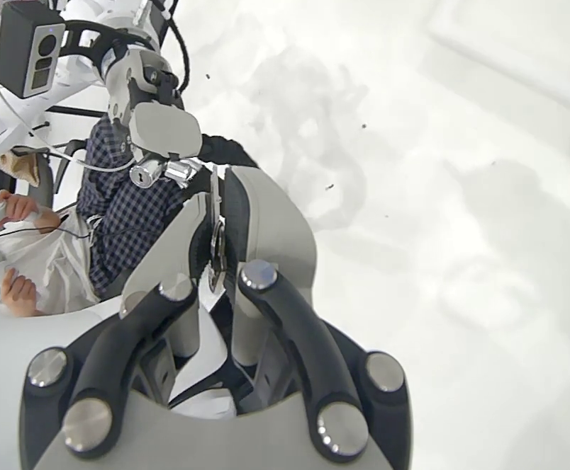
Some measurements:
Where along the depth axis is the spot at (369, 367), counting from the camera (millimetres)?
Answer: 77
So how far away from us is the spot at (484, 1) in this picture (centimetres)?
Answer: 29
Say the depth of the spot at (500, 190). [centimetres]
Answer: 34
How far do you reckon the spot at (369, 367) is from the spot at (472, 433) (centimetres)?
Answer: 39
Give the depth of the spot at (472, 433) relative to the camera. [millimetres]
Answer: 384
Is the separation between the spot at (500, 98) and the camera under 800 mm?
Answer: yes
